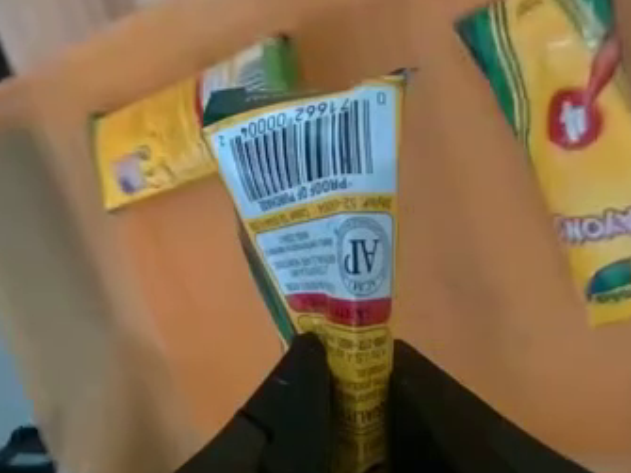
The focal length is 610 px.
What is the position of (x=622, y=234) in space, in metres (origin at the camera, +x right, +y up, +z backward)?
(0.072, 0.000, -0.144)

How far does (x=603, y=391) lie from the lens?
0.185m

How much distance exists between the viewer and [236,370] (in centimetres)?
24.9

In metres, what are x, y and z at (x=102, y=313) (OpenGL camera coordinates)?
(-0.087, -0.032, -0.246)

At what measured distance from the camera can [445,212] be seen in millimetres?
191

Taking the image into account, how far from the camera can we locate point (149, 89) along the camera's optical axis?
225 mm

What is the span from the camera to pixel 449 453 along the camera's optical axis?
0.214 feet

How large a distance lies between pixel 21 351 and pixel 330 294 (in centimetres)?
18.1

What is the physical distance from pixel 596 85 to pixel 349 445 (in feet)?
0.310

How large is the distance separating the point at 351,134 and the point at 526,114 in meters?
0.073

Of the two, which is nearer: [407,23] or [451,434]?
[451,434]

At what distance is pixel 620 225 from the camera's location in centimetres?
14.4

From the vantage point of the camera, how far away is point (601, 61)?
131 mm

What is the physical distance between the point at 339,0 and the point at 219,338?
0.136 metres

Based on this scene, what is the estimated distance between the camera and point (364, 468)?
9.0cm

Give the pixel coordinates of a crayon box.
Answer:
(323, 200)

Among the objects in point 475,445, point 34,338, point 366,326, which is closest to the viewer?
point 475,445

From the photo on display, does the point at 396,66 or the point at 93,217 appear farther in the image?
the point at 93,217
